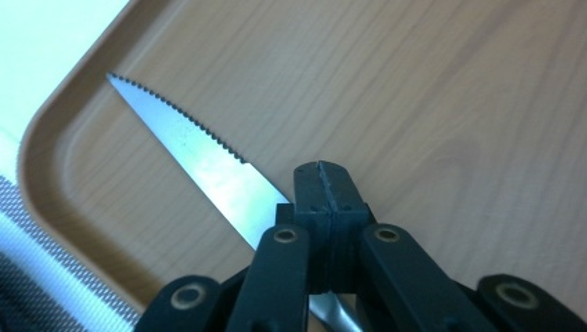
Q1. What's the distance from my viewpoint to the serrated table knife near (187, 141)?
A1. 120 millimeters

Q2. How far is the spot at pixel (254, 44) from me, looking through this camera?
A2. 129 millimeters

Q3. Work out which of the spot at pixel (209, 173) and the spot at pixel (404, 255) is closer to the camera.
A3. the spot at pixel (404, 255)

